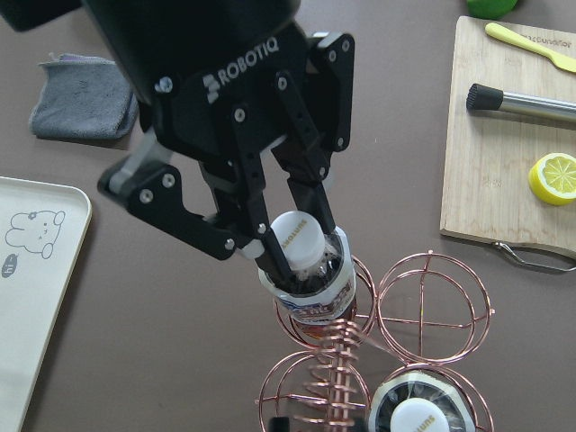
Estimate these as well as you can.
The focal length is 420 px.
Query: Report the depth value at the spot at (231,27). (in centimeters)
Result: 16.6 cm
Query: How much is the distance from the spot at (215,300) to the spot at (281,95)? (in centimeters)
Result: 31.9 cm
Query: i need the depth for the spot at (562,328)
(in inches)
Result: 18.0 in
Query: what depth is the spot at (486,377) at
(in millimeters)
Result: 439 mm
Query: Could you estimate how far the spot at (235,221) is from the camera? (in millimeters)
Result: 220 mm
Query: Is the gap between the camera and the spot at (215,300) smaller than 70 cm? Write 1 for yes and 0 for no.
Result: 1
